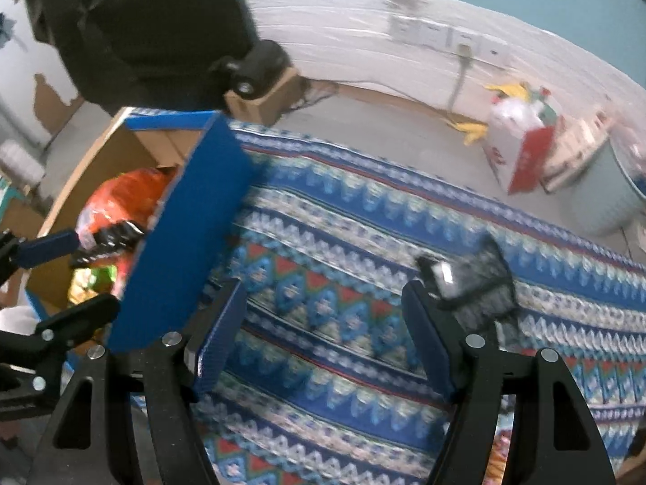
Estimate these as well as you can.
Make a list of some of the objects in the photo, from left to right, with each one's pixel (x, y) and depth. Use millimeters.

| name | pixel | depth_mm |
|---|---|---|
| orange snack bag | [135, 195] | 217 |
| brown cardboard box | [266, 110] | 867 |
| white power outlet | [405, 29] | 626 |
| white power outlet | [435, 35] | 598 |
| white power outlet | [464, 42] | 568 |
| white power outlet | [496, 52] | 537 |
| red white paper box | [517, 159] | 539 |

